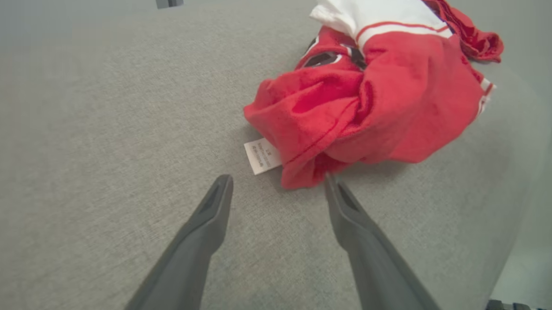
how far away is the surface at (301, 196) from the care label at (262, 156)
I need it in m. 0.042 metres
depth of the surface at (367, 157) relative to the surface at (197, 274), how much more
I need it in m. 0.073 metres
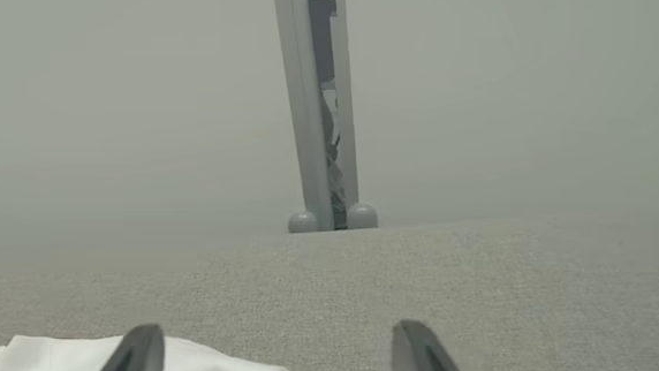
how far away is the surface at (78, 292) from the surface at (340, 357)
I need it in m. 0.210 metres
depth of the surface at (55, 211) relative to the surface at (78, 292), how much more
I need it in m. 0.356 metres
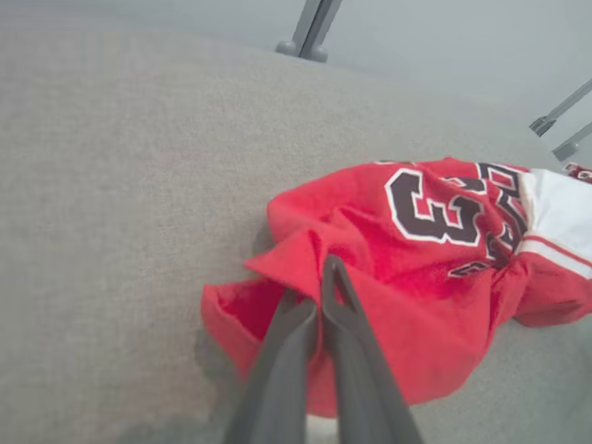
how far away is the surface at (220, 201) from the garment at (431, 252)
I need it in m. 0.135 metres
